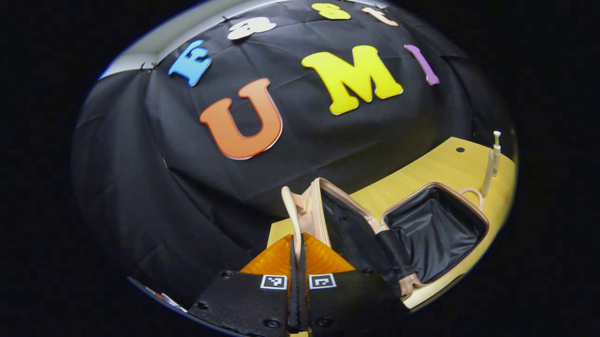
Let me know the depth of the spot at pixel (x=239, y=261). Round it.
49 cm
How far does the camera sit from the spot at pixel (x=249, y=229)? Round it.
57 cm
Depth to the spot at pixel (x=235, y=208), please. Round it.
54 cm
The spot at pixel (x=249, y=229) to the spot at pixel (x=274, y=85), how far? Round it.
64 cm
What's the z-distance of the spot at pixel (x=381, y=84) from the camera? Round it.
39 cm
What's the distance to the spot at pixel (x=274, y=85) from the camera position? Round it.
41 cm
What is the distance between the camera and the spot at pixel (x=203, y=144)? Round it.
45 cm
